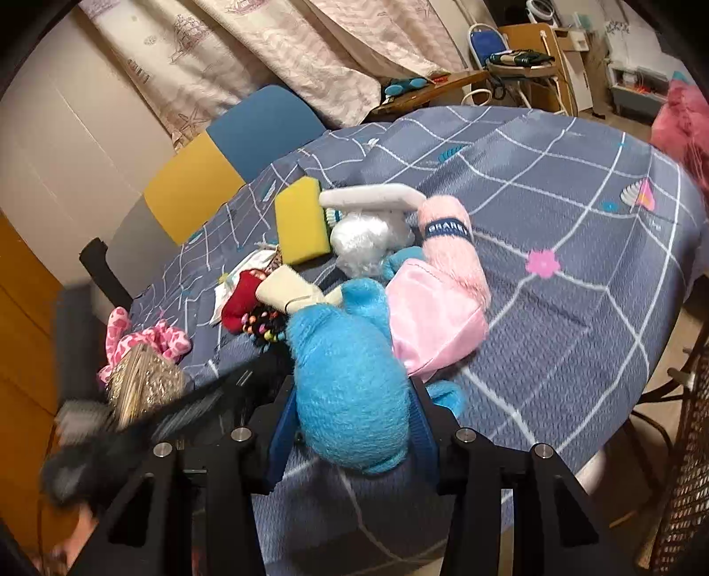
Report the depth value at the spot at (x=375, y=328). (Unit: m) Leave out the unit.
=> 0.112
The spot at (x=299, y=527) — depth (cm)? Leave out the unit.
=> 13.7
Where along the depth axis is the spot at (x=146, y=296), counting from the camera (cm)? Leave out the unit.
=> 83.4
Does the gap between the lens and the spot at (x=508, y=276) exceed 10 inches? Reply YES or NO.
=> NO
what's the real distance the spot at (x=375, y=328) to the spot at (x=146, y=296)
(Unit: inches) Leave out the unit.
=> 42.6
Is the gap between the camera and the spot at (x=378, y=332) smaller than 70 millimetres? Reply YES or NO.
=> NO
